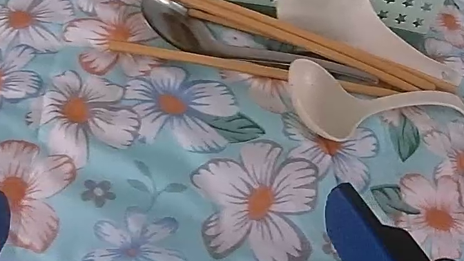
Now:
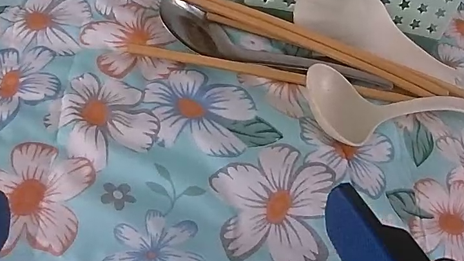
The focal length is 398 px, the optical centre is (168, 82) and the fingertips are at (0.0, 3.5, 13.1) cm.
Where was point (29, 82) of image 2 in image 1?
[11, 80]
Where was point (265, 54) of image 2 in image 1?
[248, 50]
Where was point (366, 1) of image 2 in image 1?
out of view
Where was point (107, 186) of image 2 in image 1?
[88, 183]
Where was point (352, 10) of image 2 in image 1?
[335, 5]
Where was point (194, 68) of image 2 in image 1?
[175, 64]
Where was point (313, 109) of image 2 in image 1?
[296, 104]
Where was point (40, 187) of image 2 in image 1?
[22, 185]
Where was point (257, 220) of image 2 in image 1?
[239, 216]
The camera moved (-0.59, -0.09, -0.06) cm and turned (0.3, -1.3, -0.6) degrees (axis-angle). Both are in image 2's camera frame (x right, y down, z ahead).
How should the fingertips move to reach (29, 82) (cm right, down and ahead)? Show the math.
Same point in image 1: (11, 80)
Lens distortion: small
Corrected for the turn = (11, 80) rotated by (-0.3, 1.3, 0.6) degrees = (21, 81)
Disparity in x = 21 - 29 = -8 px, too small to triangulate
Depth ≈ 24.2 cm
Right of the camera ≈ -8.9 cm
Down from the camera ≈ 0.0 cm
Offset = (right, down, depth) - fingertips = (-8.9, 0.0, 24.2) - (0.0, 3.5, 13.1) = (-8.9, -3.5, 11.1) cm
Between the fingers? no
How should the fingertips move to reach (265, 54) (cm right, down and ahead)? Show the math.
Same point in image 1: (248, 50)
Lens distortion: small
Corrected for the turn = (248, 50) rotated by (-0.3, 1.3, 0.6) degrees = (258, 53)
Disparity in x = 258 - 265 = -7 px, too small to triangulate
Depth ≈ 27.4 cm
Right of the camera = (x - centre x) · depth / focal length = (265 - 168) · 27.4 / 398 = 6.7 cm
Down from the camera = (y - centre y) · depth / focal length = (54 - 82) · 27.4 / 398 = -1.9 cm
Offset = (right, down, depth) - fingertips = (6.7, -1.9, 27.4) - (0.0, 3.5, 13.1) = (6.7, -5.4, 14.3) cm
Between the fingers? no
